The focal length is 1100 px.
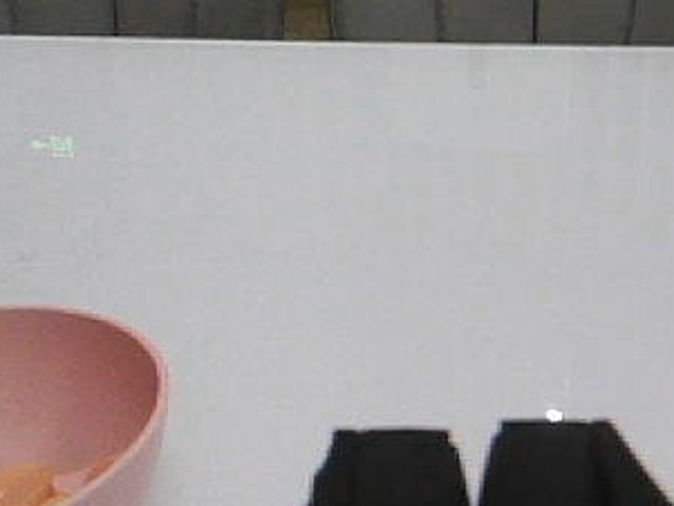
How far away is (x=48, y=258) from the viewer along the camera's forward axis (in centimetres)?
58.6

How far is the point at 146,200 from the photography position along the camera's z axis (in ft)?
2.123

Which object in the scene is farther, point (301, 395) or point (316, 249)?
point (316, 249)

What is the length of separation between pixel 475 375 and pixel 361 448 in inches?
14.34

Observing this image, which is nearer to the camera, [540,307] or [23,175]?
[540,307]

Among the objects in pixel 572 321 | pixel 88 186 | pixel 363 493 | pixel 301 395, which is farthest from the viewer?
pixel 88 186

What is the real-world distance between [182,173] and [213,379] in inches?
9.20

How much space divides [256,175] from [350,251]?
0.121 metres

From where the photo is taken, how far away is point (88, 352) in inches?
16.31

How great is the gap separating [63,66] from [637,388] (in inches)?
22.86

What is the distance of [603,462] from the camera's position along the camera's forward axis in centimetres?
10.5

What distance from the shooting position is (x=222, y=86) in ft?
2.721

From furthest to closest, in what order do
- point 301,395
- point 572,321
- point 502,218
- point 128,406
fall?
1. point 502,218
2. point 572,321
3. point 301,395
4. point 128,406

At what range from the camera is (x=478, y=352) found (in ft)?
1.586

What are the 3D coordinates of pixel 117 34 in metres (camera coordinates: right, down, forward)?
(-0.275, -0.276, 1.418)

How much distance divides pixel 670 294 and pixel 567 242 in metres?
0.070

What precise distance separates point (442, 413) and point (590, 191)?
9.34 inches

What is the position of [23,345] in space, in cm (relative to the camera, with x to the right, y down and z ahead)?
(-11.5, 3.4, 42.6)

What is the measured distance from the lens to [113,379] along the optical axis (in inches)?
16.03

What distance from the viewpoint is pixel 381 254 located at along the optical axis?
57.3cm

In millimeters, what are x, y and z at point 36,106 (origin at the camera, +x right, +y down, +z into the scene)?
(-210, -104, 802)

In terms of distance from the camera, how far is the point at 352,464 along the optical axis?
109mm

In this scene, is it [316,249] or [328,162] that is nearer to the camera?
[316,249]
